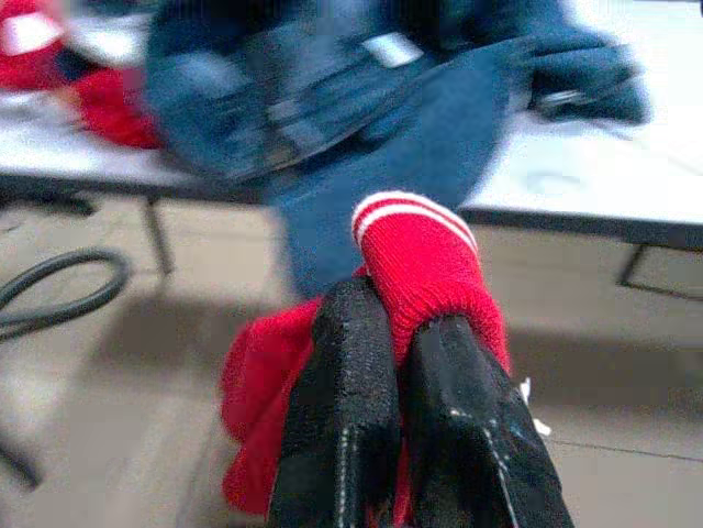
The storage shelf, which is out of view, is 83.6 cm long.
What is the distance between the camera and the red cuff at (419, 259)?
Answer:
77 millimeters
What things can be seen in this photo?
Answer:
A black gripper holding a red knitted garment, blue denim clothing and other red fabric on a white table, a dark hose, and a tiled floor.
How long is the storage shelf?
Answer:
83.6 cm
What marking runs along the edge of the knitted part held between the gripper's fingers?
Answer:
It has white stripes along its edge.
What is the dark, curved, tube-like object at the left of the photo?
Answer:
A hose or thick cable
